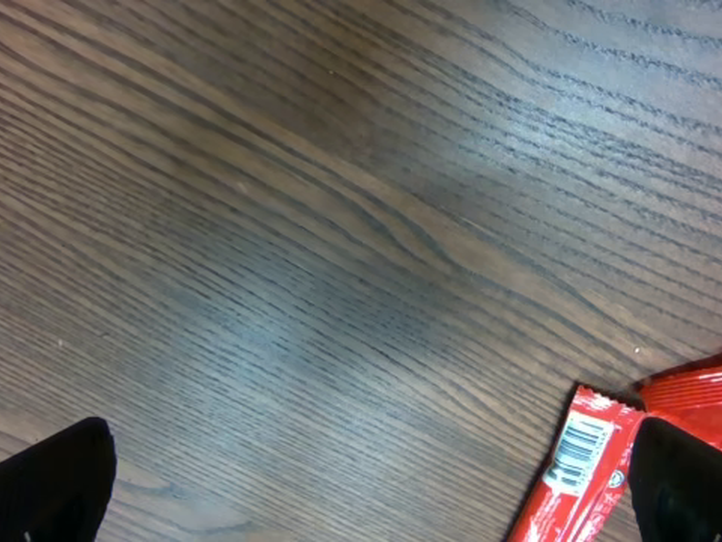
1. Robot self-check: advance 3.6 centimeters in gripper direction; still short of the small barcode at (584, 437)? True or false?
true
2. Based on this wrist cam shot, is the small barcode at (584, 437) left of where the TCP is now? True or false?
false
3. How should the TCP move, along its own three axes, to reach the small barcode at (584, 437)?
right 8.5 centimeters, down 6.6 centimeters, forward 6.9 centimeters
